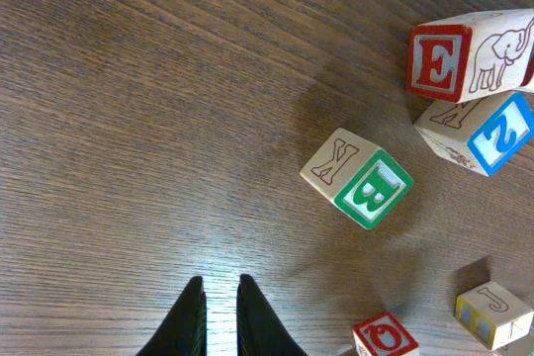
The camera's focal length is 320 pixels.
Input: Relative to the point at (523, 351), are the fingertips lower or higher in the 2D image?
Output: higher
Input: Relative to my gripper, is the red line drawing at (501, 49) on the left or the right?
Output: right
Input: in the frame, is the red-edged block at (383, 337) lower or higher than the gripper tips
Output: lower
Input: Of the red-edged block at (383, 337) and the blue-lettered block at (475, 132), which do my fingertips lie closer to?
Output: blue-lettered block
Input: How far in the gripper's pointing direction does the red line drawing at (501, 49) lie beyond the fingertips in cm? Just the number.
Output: 6.1
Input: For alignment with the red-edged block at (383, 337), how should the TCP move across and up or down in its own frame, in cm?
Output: right: 10.8, down: 11.9
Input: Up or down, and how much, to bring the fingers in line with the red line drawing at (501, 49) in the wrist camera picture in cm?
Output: up: 6.3
